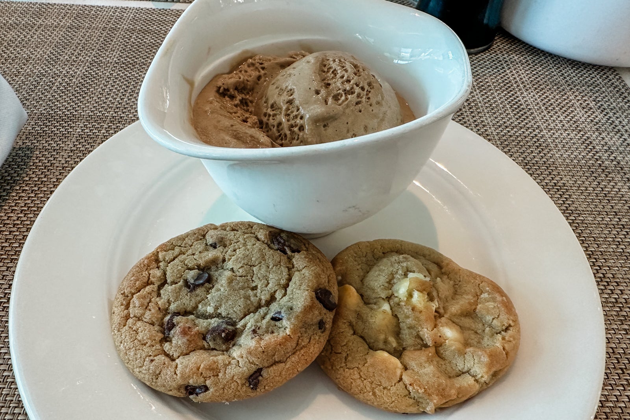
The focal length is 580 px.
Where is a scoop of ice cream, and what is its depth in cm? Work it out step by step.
Position in the image: (326, 101)
Endpoints: (254, 109), (394, 95)
Size in the image = √((394 - 254)² + (109 - 95)²) = 141 px
Actual size ≈ 5.4 cm
Distance from the camera = focal length × actual size / size in the image = 580 × 5.4 / 141 = 22.2 cm
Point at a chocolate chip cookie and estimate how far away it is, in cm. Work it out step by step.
Position in the image: (225, 312)
Endpoints: (115, 339), (334, 284)
Size in the image = √((334 - 115)² + (339 - 284)²) = 226 px
Actual size ≈ 8.1 cm
Distance from the camera = focal length × actual size / size in the image = 580 × 8.1 / 226 = 20.8 cm
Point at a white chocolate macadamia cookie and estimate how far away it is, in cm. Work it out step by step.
Position in the image: (415, 328)
Endpoints: (338, 307), (515, 354)
Size in the image = √((515 - 338)² + (354 - 307)²) = 183 px
Actual size ≈ 6.7 cm
Distance from the camera = focal length × actual size / size in the image = 580 × 6.7 / 183 = 21.2 cm
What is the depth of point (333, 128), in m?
0.21
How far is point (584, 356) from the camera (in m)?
0.21
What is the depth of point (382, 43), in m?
0.24
